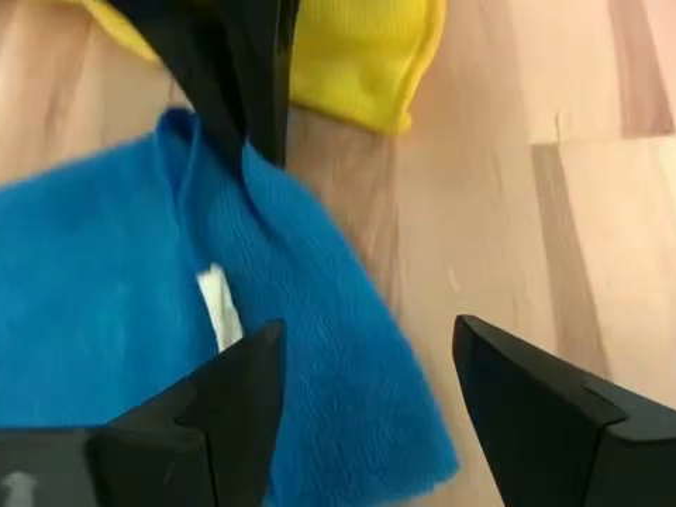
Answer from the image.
The towel @ (366, 42) sits 110 mm from the gripper's fingertips.
For the fingertips to be even with the blue cloth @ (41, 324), the arm must advance 46 mm.
The side offset from the fingertips to the blue cloth works out to 111 mm left.
